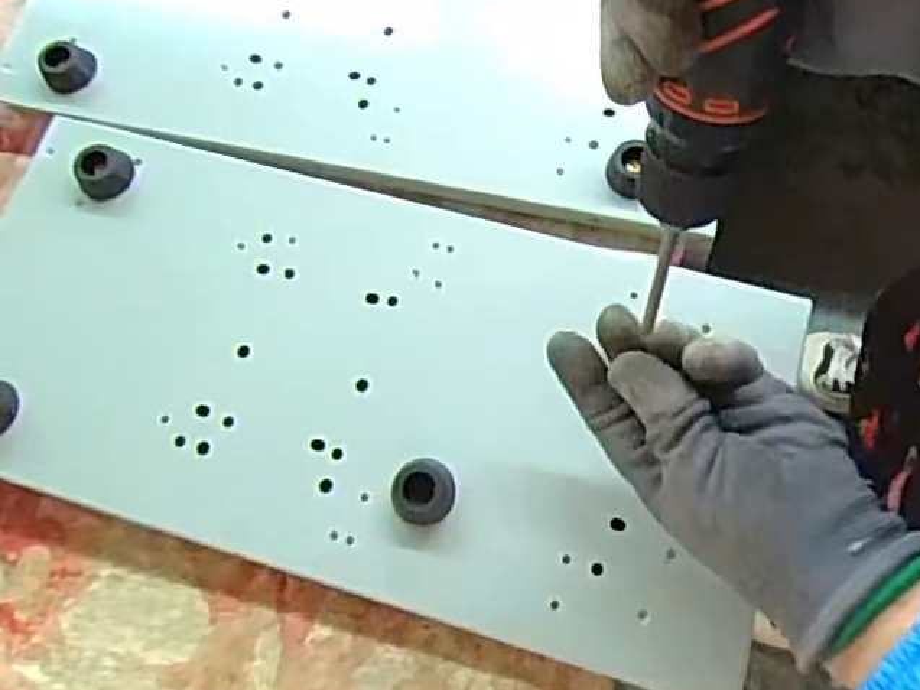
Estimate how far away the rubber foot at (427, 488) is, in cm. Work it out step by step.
Edge pixels: (423, 457), (423, 527)
Actual span: about 3.3 cm
Span in pixels = 527 - 457 = 70 px
Focal length: about 930 px
Depth = focal length * actual span / span in pixels = 930 * 3.3 / 70 = 43.8 cm
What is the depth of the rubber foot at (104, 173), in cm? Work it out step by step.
Edge pixels: (72, 172), (135, 172)
Actual span: about 3.5 cm
Span in pixels = 135 - 72 = 63 px
Depth = focal length * actual span / span in pixels = 930 * 3.5 / 63 = 51.7 cm
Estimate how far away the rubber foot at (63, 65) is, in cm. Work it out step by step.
Edge pixels: (37, 67), (97, 67)
Actual span: about 3.5 cm
Span in pixels = 97 - 37 = 60 px
Depth = focal length * actual span / span in pixels = 930 * 3.5 / 60 = 54.2 cm
